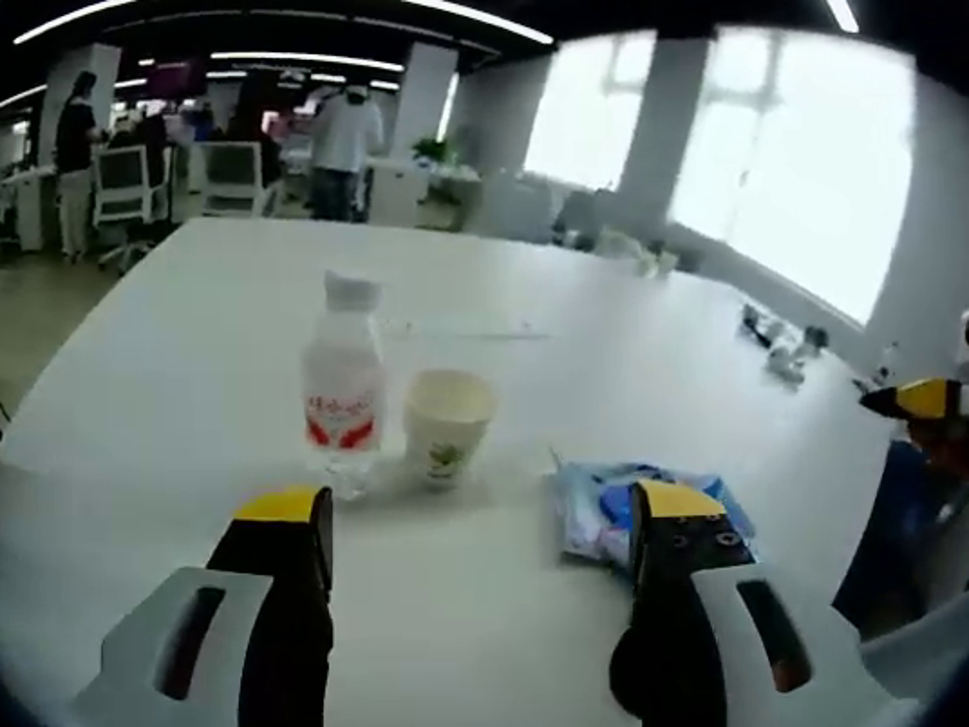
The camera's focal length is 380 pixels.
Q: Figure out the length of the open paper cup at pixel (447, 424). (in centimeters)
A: 9 cm.
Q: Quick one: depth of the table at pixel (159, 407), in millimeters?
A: 280 mm.
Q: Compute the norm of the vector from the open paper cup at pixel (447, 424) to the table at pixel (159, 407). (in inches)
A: 11 in.
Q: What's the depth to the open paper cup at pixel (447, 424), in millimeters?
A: 259 mm.
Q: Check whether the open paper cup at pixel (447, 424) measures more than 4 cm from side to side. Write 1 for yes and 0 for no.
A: 1
